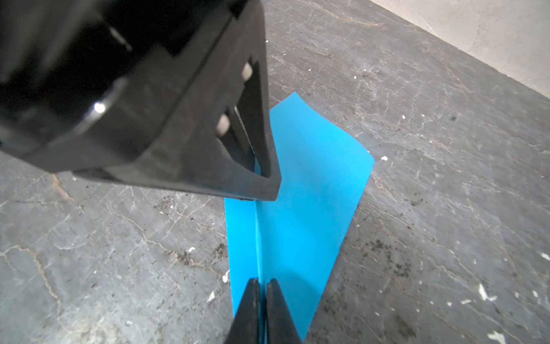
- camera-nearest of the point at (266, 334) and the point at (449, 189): The point at (266, 334).
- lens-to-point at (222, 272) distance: 12.5 cm.
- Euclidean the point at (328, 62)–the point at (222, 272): 25.9 cm.
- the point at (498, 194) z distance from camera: 19.6 cm.
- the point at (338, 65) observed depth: 26.6 cm.
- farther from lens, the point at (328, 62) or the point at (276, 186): The point at (328, 62).
